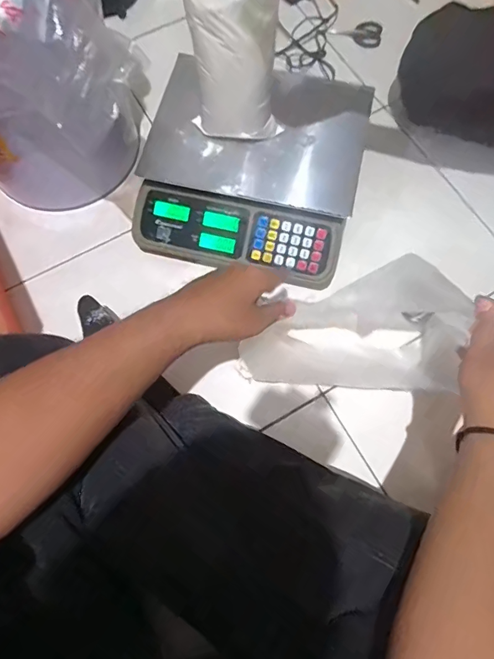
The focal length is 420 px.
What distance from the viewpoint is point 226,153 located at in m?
0.630

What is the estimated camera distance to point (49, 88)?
0.446 meters

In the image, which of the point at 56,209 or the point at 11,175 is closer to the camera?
the point at 11,175

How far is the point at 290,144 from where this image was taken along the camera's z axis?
64.7 cm

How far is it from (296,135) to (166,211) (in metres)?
0.233

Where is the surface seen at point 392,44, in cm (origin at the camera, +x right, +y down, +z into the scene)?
(29.5, -57.7, 84.2)

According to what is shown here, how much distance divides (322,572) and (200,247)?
18.13 inches

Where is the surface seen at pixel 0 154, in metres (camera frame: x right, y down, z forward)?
(-0.341, -0.242, 0.577)

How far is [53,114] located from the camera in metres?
0.475

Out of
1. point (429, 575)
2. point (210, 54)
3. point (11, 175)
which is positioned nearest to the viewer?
point (429, 575)

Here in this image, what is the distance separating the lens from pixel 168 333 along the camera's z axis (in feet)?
1.296

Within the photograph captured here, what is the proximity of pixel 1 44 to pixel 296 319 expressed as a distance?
1.585 ft

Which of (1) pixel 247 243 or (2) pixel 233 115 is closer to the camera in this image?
(2) pixel 233 115

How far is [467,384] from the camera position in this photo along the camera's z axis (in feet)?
1.420

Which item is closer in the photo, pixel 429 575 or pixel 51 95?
pixel 429 575

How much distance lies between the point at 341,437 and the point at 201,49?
1.759ft

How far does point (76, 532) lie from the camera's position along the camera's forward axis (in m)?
0.391

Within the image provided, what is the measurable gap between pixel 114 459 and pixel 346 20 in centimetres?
93.1

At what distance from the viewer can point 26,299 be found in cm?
68.9

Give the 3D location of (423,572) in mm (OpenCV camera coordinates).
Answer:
(143, 197, 338)

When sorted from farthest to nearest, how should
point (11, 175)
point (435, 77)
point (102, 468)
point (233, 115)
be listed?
point (435, 77) > point (11, 175) > point (233, 115) > point (102, 468)

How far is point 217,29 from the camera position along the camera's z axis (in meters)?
0.475

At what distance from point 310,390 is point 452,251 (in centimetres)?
34.1
